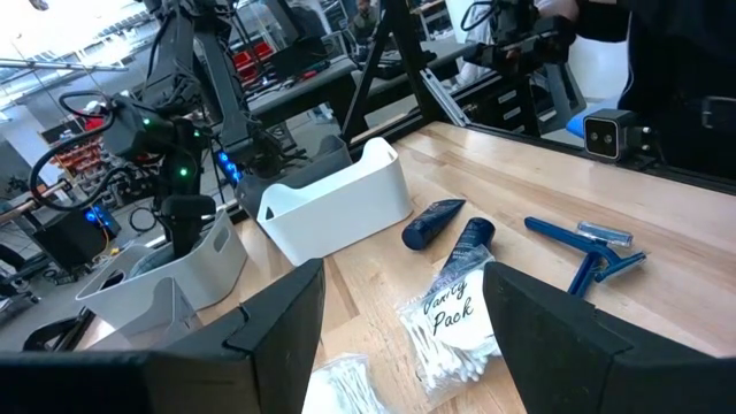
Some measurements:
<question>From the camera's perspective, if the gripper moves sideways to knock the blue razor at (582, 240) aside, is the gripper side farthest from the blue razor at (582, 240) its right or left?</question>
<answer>left</answer>
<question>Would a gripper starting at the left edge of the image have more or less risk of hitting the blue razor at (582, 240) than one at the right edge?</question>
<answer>less</answer>
